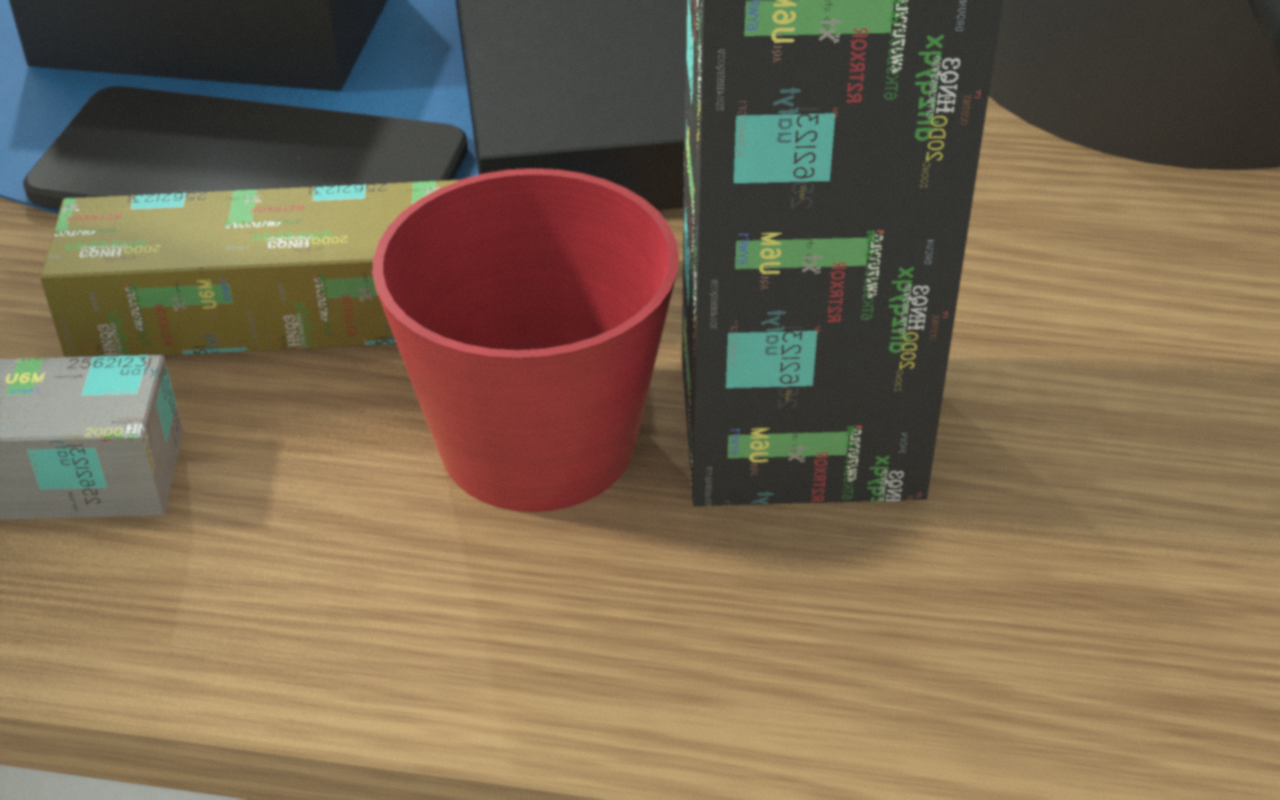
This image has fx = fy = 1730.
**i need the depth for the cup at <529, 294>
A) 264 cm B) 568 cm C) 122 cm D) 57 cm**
D)

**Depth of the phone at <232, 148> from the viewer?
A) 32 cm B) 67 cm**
B)

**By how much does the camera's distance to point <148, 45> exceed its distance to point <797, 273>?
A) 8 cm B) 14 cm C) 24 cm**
C)

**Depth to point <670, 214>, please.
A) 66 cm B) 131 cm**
A)

